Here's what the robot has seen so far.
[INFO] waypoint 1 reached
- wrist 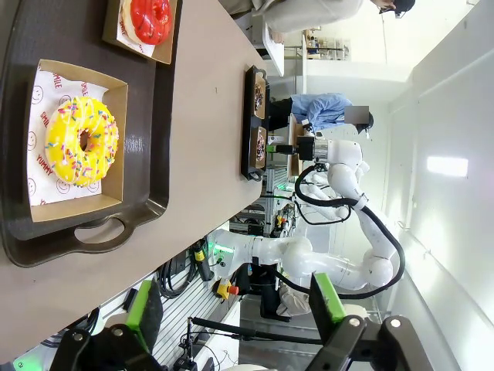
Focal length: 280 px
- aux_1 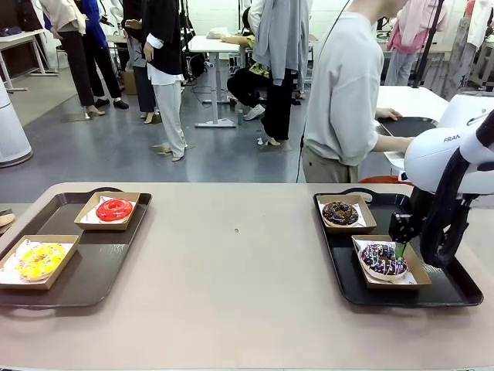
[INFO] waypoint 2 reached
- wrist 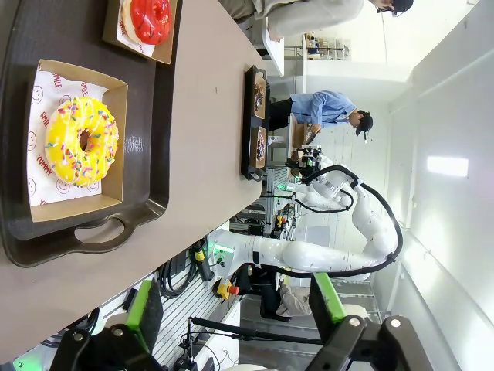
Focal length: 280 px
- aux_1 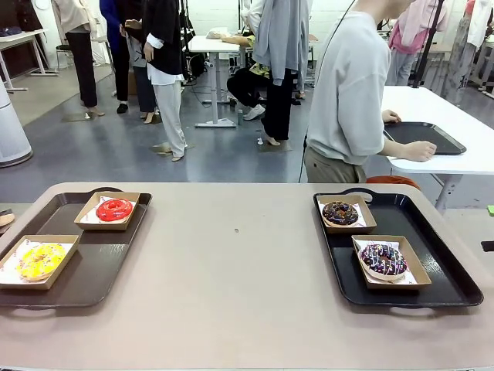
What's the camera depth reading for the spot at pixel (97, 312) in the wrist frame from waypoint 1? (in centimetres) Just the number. 45.0
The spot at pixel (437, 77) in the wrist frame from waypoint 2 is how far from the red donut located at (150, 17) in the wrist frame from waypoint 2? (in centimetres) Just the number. 399.0
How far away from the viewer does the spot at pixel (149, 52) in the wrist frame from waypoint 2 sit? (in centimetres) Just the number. 36.0
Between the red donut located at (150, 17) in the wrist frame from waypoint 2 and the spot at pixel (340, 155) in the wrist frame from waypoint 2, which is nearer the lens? red donut located at (150, 17) in the wrist frame from waypoint 2
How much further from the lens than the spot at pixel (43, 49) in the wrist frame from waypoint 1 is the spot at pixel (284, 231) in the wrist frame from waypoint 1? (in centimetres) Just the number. 279.5
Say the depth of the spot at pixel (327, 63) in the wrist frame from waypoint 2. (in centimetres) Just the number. 400.2
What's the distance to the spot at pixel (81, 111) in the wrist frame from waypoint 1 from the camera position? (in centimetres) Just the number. 23.2
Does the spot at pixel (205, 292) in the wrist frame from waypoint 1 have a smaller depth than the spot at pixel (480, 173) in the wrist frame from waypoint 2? Yes
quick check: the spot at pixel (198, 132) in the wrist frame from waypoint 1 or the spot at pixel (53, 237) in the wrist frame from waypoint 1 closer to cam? spot at pixel (53, 237) in the wrist frame from waypoint 1
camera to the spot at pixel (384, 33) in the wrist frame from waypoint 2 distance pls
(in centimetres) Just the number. 378.3
